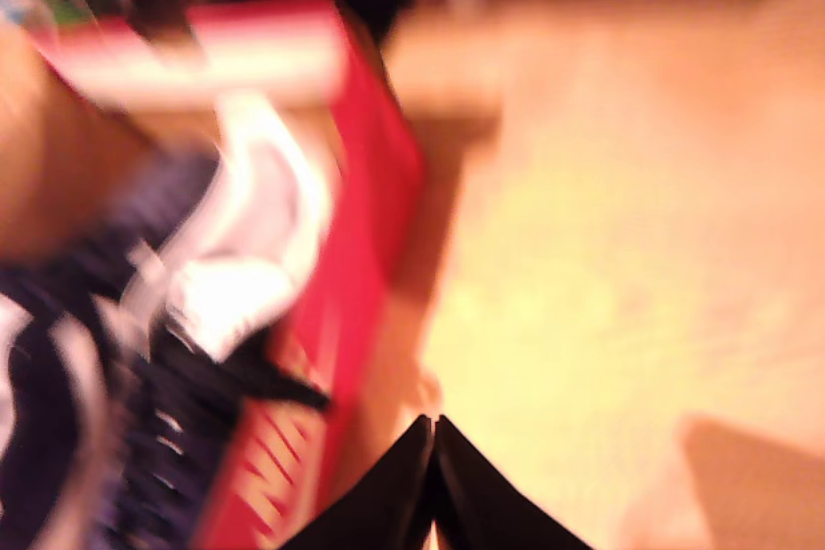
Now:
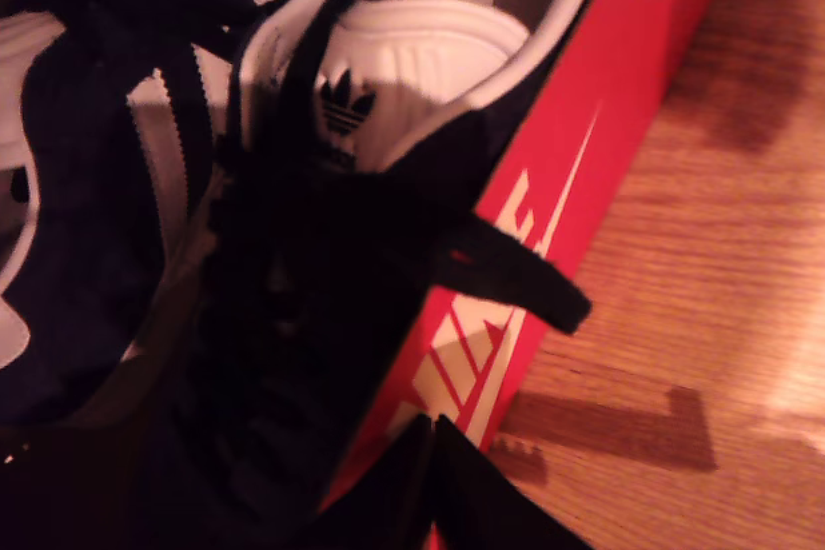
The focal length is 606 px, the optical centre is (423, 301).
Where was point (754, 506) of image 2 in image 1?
hidden
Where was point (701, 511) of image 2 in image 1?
hidden
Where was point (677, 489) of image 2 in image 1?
hidden
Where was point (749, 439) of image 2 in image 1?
hidden
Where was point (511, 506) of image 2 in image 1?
on the gripper
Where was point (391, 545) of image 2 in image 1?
on the gripper
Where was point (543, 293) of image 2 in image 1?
[299, 399]
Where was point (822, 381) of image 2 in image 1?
[484, 429]
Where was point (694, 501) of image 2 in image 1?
hidden
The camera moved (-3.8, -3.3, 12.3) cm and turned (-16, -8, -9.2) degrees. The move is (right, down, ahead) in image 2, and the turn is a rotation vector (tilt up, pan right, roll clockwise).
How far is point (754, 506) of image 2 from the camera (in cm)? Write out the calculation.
Match in image 1: hidden, so can't triangulate
Depth ≈ 15.5 cm
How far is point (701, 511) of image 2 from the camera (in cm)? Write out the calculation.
Match in image 1: hidden, so can't triangulate
Depth ≈ 16.0 cm
